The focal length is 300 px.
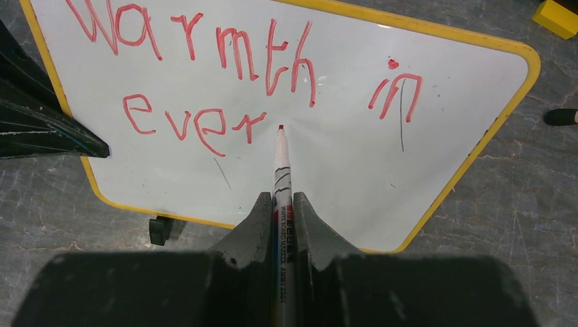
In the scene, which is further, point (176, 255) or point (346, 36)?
point (346, 36)

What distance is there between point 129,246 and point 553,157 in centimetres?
48.3

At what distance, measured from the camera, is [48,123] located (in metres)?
0.207

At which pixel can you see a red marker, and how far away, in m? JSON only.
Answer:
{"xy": [281, 163], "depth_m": 0.157}

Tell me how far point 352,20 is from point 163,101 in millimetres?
134

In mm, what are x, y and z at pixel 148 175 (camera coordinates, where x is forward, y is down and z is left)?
(253, 9, 120)

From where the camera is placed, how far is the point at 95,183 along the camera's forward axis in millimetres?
266

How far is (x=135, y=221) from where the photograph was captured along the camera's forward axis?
301 mm

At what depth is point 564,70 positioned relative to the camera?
358mm

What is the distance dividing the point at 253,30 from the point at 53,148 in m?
0.180

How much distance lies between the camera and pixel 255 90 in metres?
0.191

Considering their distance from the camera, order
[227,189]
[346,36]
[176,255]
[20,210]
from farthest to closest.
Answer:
[20,210] > [227,189] > [346,36] > [176,255]

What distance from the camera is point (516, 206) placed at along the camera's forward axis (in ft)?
1.083

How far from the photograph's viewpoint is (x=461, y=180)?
0.330 m

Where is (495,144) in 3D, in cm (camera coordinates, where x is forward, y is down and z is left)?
(33.9, -2.4, -24.1)

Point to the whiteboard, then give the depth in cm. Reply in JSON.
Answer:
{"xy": [341, 170], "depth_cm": 22.7}

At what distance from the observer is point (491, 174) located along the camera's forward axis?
33.3 centimetres

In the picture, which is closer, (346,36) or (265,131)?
(346,36)

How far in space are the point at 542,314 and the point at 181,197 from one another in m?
0.398
